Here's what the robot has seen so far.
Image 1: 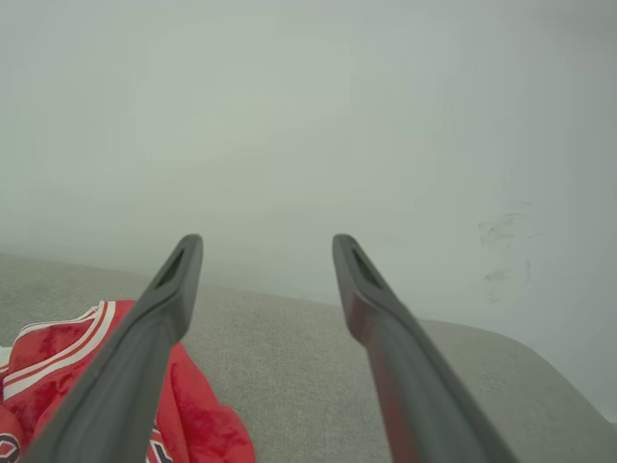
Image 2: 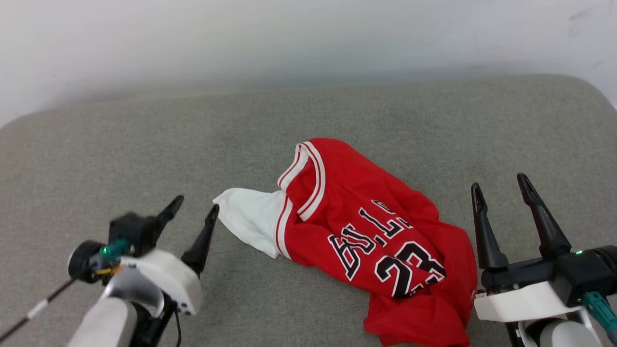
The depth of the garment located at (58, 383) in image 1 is 0.23 m.
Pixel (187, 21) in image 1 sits 0.54 m from the camera.
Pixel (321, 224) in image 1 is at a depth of 0.65 m.
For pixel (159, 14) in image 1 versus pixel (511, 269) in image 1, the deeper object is pixel (511, 269) in image 1.
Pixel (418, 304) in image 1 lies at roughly 0.70 m from the camera.
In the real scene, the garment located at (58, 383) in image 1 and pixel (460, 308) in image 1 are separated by 0.69 m, point to point.
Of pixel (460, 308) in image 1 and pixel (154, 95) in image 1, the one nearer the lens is pixel (154, 95) in image 1.
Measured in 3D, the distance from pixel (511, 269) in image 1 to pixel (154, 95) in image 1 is 0.76 m.
